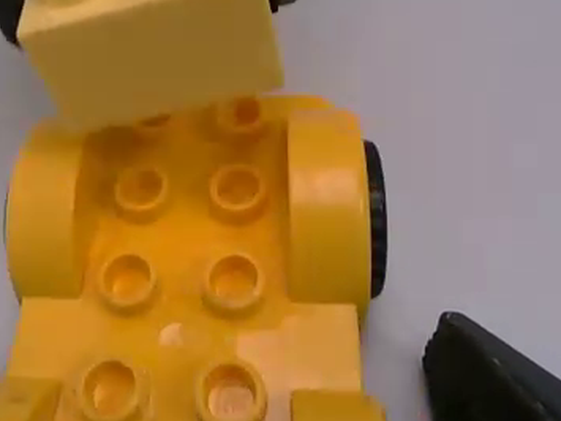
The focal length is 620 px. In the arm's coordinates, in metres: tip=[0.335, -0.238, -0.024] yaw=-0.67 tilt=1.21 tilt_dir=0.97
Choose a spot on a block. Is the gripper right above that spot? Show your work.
Block: at (150, 46)
Where the gripper would land: (200, 347)
Offset right in the image ≈ 0.001 m
Offset up in the image ≈ 0.023 m
Image right, in the arm's axes = (cos(yaw), sin(yaw)) = (cos(-0.67), sin(-0.67)) = (0.784, -0.621)
Image up, in the arm's axes = (-sin(yaw), cos(yaw)) = (0.621, 0.784)
Move = offset right × image right + offset up × image up = 0.001 × (0.784, -0.621) + 0.023 × (0.621, 0.784) = (0.015, 0.017) m
Goal = tip + move = (0.335, -0.238) + (0.015, 0.017) = (0.350, -0.221) m
Distance to move = √(0.015² + 0.017²) = 0.023 m
Lined up (within 0.02 m)? 0.023 ≥ 0.02, so no
